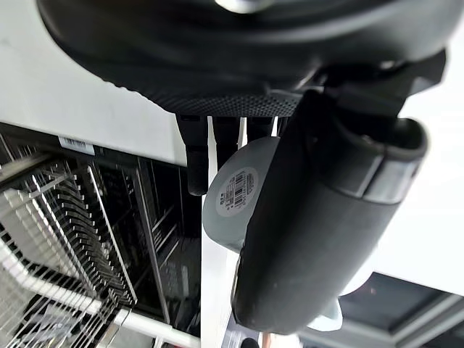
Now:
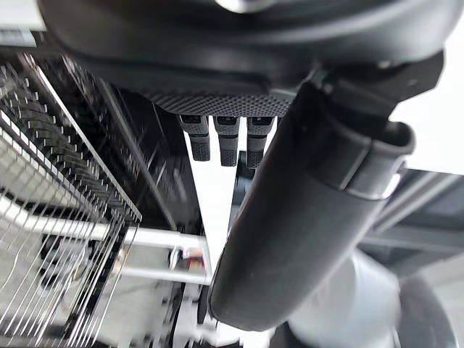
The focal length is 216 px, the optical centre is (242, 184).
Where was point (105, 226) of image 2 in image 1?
[98, 302]
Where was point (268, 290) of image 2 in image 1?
on the gripper
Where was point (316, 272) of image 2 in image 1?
on the gripper
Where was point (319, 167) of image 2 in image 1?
on the gripper
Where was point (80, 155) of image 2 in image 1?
[99, 236]
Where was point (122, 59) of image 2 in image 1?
on the gripper
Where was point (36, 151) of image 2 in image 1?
[61, 226]
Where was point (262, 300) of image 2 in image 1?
on the gripper
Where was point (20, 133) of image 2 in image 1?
[53, 211]
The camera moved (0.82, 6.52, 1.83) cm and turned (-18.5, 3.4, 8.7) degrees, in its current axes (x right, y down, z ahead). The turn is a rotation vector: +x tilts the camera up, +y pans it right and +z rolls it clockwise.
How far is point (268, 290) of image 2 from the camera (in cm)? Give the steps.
In image 1: it moves with the camera, so can't triangulate
Depth by eye ≈ 6.1 cm
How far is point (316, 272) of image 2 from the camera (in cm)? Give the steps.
In image 1: it moves with the camera, so can't triangulate
Depth by eye ≈ 5.3 cm
